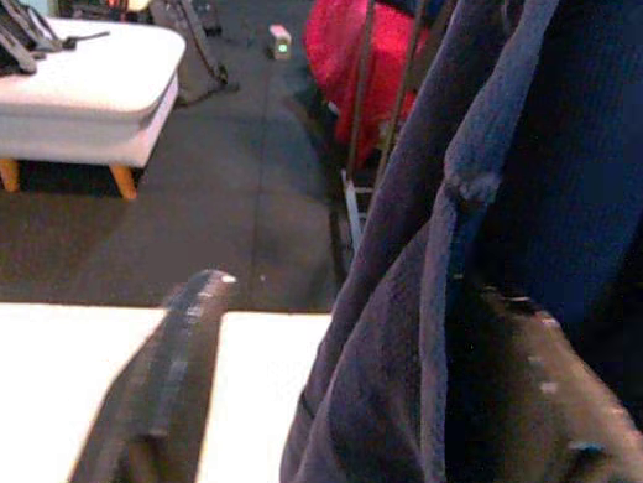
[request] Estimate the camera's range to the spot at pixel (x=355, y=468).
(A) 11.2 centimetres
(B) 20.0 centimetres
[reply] (A) 11.2 centimetres
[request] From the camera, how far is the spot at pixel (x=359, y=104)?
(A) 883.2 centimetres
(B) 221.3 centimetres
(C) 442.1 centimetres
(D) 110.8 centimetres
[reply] (D) 110.8 centimetres
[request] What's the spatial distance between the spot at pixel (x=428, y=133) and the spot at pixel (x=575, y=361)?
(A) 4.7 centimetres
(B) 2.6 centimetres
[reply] (A) 4.7 centimetres
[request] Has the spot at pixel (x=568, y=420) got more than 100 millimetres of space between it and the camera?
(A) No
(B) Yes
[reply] (A) No
